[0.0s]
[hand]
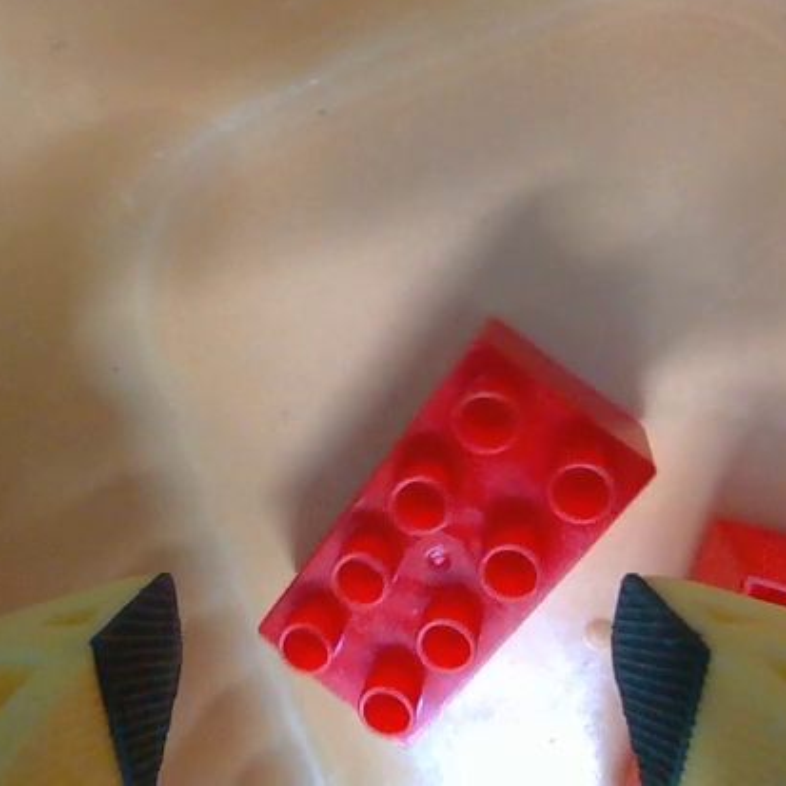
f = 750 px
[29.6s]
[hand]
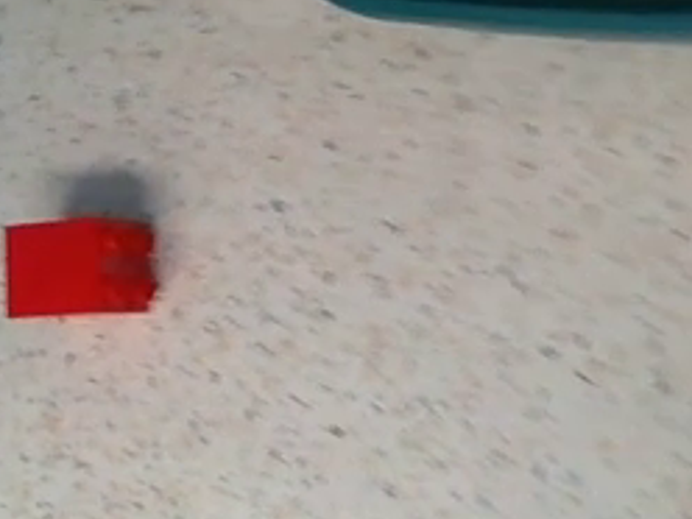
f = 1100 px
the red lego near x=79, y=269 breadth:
32 millimeters
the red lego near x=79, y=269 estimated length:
52 millimeters
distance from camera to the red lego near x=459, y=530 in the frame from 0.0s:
114 millimeters
